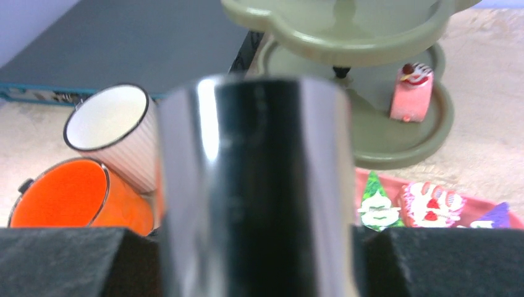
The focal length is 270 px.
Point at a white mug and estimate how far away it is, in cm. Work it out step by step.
Pixel: (110, 128)
Edges: (105, 163), (148, 95)
Size in the image = sqrt((148 - 105)**2 + (163 - 95)**2) = 80 px
Real size ~ 7.7 cm
Depth = focal length * real size / size in the image = 270 * 7.7 / 80 = 26.0 cm
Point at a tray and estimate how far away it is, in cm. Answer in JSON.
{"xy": [479, 205], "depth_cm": 22.4}
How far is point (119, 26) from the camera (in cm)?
47.9
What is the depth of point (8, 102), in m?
0.483
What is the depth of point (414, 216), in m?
0.215
